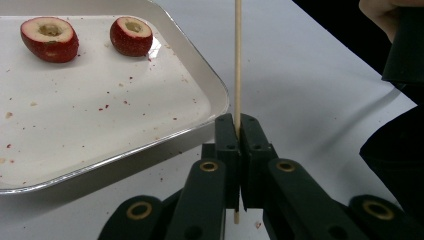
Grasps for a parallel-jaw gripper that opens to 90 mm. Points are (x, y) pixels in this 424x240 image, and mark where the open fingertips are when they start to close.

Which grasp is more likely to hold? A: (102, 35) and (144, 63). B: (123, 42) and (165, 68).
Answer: A

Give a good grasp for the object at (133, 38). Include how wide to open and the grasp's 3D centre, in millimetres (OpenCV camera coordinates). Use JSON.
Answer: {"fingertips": [[94, 36], [164, 51]], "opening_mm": 54, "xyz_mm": [-66, -61, 175]}

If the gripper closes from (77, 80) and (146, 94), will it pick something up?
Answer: No

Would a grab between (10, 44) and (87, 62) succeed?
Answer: Yes

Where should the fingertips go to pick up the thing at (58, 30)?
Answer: [[0, 48], [96, 48]]

